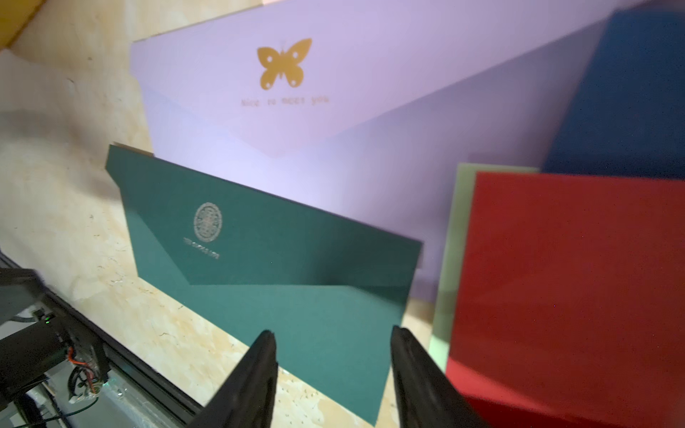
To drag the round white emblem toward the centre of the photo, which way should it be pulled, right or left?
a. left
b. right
b
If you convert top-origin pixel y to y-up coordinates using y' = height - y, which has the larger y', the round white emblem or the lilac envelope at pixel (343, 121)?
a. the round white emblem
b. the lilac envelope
b
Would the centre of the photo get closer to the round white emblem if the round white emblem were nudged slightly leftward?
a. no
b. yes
a
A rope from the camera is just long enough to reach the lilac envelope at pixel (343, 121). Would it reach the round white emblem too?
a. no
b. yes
a
